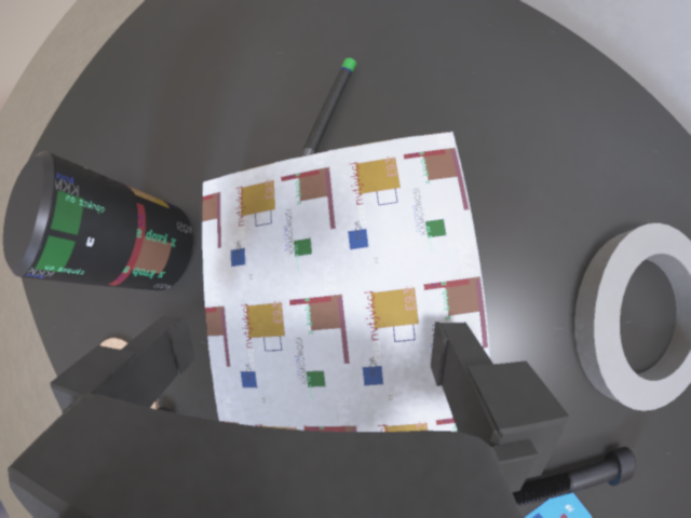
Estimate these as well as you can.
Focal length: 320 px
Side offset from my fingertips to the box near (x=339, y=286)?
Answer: Right 1.3 cm.
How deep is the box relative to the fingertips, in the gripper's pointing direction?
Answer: 2.5 cm.
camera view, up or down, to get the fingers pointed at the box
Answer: Up.
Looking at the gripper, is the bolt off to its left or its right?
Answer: Right.
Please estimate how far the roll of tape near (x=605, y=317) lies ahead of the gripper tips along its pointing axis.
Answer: 1.1 cm.
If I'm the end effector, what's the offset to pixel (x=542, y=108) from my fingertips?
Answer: Right 14.7 cm, up 12.2 cm and forward 8.7 cm.
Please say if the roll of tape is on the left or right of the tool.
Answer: Right.
